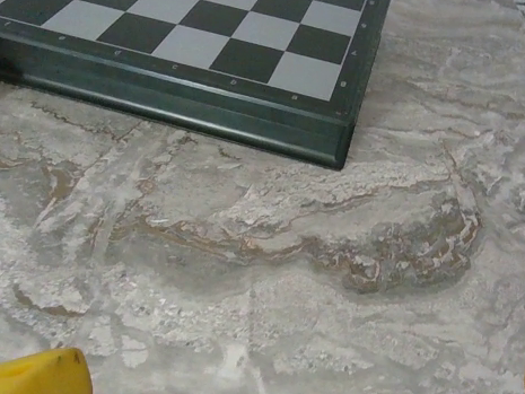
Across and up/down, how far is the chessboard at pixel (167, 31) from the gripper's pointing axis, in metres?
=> Shift 0.094m to the left and 0.049m up.
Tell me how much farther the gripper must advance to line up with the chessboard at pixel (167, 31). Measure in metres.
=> Still 0.255m.
